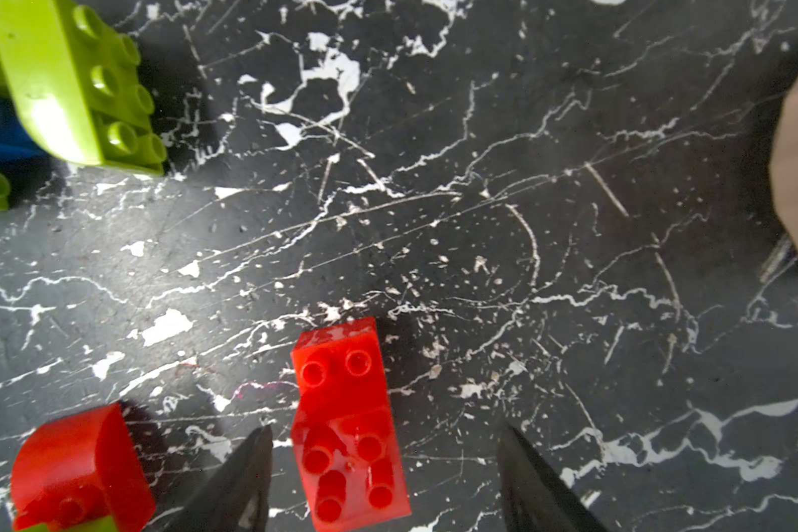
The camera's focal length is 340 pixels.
Input: Which way, and how far, should the hand shift sideways to be centered on the joined red bricks?
Output: 13 mm left
Input: What's the approach-axis offset to the joined red bricks from the fingertips?
Output: about 11 mm
